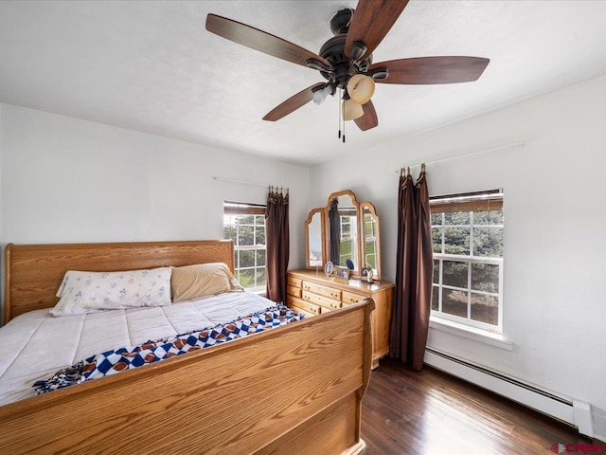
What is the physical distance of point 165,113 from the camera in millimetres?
2199

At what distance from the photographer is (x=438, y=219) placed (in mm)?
2586

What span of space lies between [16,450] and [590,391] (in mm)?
2989

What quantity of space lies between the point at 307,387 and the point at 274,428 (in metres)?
0.22

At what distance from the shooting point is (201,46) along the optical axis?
4.59 feet

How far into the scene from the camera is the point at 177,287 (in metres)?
2.41

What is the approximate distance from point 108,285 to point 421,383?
2.94m

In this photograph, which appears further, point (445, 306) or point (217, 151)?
point (217, 151)

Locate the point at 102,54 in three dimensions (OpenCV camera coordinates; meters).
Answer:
(-1.20, -1.04, 1.47)

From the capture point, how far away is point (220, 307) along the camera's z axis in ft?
7.01

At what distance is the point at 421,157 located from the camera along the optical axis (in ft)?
8.69

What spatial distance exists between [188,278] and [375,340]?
203 centimetres

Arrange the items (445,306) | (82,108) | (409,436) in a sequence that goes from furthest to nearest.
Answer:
(445,306) > (82,108) > (409,436)

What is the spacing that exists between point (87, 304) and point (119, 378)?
1788mm

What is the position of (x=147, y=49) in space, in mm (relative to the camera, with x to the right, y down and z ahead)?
(-907, -1034, 1423)

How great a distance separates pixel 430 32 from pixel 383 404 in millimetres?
2558

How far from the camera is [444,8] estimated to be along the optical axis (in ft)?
3.77

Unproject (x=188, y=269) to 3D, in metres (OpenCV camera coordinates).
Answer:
(-1.21, 0.45, 2.60)

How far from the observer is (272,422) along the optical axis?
1075 mm

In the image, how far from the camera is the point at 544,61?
4.98ft

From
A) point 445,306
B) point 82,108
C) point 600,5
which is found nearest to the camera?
point 600,5

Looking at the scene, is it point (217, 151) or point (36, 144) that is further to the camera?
point (217, 151)
